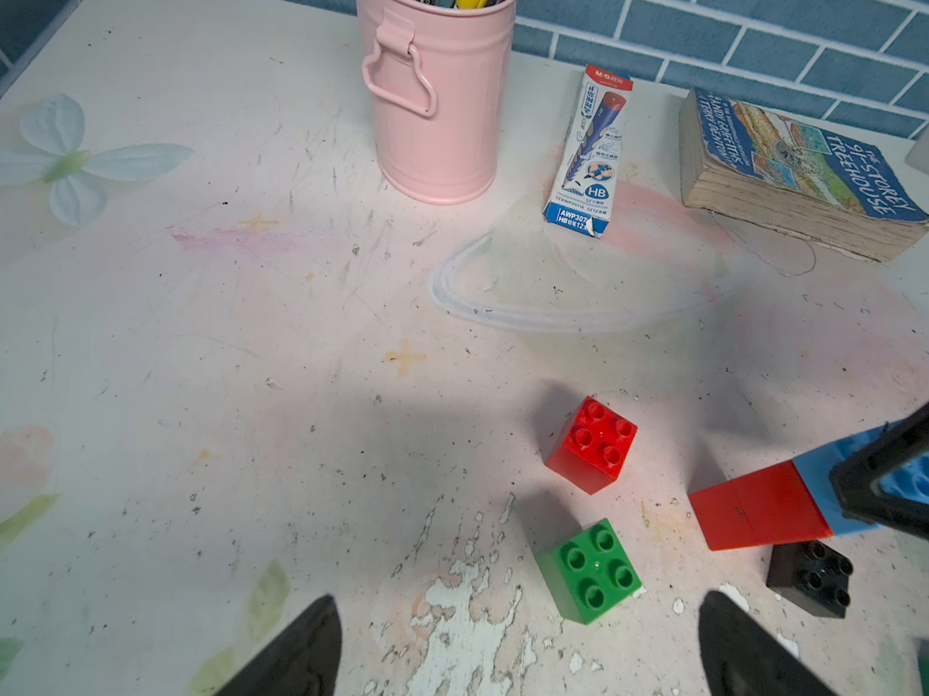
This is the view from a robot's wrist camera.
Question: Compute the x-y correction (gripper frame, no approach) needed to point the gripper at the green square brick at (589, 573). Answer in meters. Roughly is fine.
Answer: right by 0.03 meters, down by 0.07 meters

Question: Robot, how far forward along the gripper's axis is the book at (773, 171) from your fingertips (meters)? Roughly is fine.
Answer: 0.31 meters

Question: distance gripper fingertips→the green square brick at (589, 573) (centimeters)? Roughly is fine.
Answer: 10 centimeters

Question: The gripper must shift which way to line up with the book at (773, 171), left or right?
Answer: right

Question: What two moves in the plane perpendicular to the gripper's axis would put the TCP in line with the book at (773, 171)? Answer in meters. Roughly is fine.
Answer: right by 0.21 meters, up by 0.08 meters

